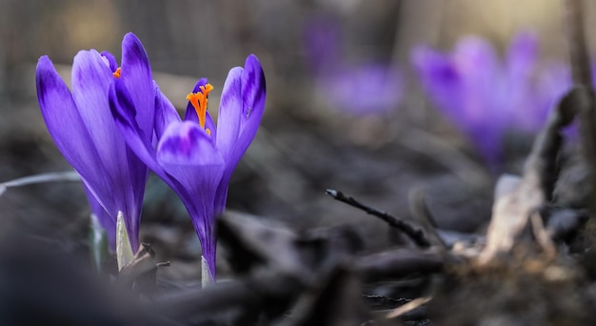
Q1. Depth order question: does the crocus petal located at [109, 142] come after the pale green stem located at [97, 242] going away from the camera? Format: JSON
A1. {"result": false}

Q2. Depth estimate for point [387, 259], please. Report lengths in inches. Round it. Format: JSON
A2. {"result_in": 11}

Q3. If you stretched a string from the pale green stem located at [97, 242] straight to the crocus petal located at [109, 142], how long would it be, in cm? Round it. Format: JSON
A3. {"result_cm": 6}

